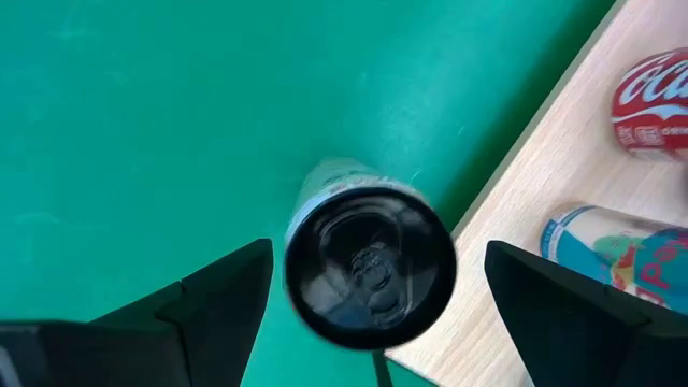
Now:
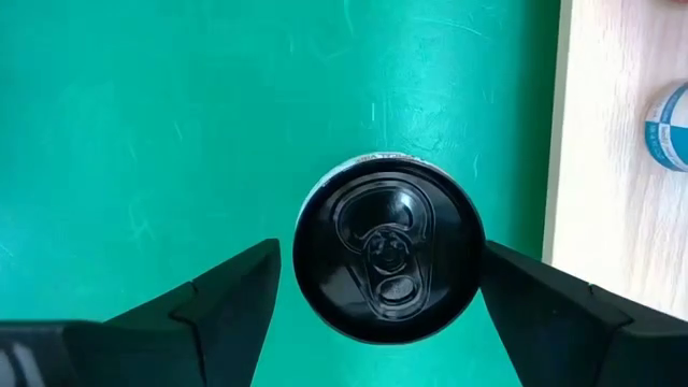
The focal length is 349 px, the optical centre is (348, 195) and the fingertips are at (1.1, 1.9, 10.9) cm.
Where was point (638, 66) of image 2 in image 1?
[569, 176]
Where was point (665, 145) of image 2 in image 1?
[552, 243]
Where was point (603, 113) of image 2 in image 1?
[528, 193]
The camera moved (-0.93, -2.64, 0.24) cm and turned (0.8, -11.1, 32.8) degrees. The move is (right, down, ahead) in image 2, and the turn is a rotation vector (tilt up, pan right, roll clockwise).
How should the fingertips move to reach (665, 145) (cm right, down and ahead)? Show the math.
Match in image 1: (552, 243)
Lens distortion: small
With the camera's turn undone = (552, 243) rotated by (-0.8, 11.1, -32.8) degrees = (646, 98)
Parallax in y = 98 - 145 = -47 px
Pixels from centre = 98 - 195 = -97 px
Depth = (focal length · move down - pixels from centre · move ahead) / parallax = (349 · (-2.64) - (-97) · 0.24) / (-47) = (-921.36 - (-23.28)) / (-47) = -898.08 / (-47) = 19.1 cm
Right of the camera ≈ 17.7 cm
Down from the camera ≈ -2.8 cm
From the fingertips = (right, down, depth) - fingertips = (17.7, -2.8, 19.1) - (1.1, 1.9, 10.9) = (16.6, -4.7, 8.2) cm
Is that point where the fingertips would close? no
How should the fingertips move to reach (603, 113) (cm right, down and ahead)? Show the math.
Match in image 1: (528, 193)
Lens distortion: small
With the camera's turn undone = (528, 193) rotated by (-0.8, 11.1, -32.8) degrees = (586, 68)
Parallax in y = 68 - 113 = -45 px
Pixels from centre = 68 - 195 = -127 px
Depth = (focal length · move down - pixels from centre · move ahead) / parallax = (349 · (-2.64) - (-127) · 0.24) / (-45) = (-921.36 - (-30.48)) / (-45) = -890.88 / (-45) = 19.8 cm
Right of the camera ≈ 14.7 cm
Down from the camera ≈ -4.7 cm
From the fingertips = (right, down, depth) - fingertips = (14.7, -4.7, 19.8) - (1.1, 1.9, 10.9) = (13.6, -6.6, 8.9) cm
Is that point where the fingertips would close? no
